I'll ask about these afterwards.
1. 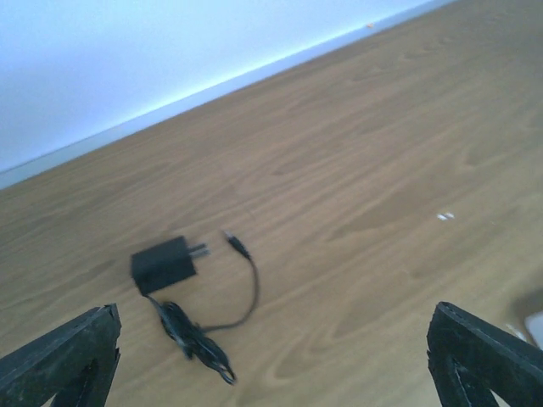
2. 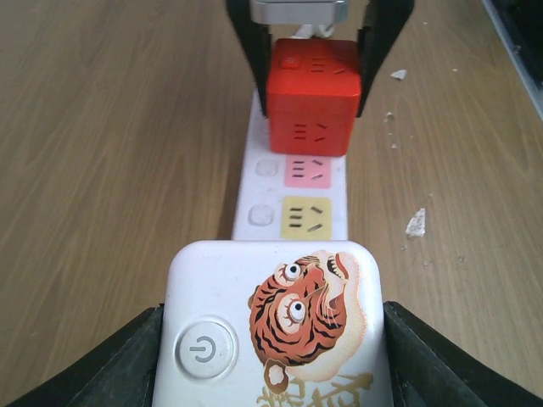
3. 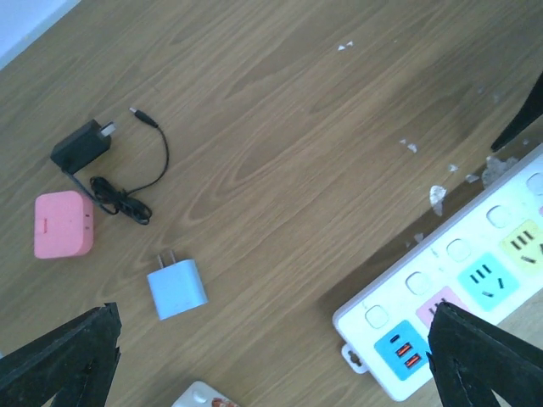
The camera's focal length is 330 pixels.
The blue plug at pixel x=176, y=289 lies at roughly 290 millimeters from the camera.
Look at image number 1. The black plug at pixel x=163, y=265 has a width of 37 millimeters.
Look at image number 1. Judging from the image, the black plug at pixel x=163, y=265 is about 74 millimeters long.
